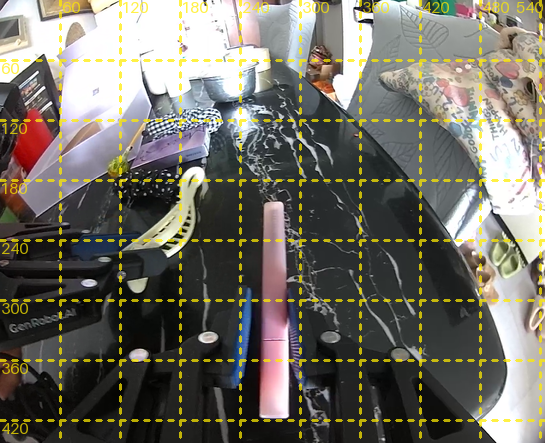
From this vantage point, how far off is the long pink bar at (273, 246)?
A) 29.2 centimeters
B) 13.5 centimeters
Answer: B
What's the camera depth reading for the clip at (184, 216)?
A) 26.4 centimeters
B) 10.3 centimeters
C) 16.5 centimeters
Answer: C
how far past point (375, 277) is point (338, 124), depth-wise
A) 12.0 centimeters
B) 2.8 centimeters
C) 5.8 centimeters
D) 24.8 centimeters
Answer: A
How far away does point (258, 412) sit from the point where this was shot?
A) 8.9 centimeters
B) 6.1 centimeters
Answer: A
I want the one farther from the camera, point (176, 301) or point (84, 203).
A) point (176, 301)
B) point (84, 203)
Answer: B
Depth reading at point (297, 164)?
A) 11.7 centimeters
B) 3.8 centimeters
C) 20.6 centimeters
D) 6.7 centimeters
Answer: C
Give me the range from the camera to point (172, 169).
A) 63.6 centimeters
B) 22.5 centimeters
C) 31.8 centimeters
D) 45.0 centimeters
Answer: B
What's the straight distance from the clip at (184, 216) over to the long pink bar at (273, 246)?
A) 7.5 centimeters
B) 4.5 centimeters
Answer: A
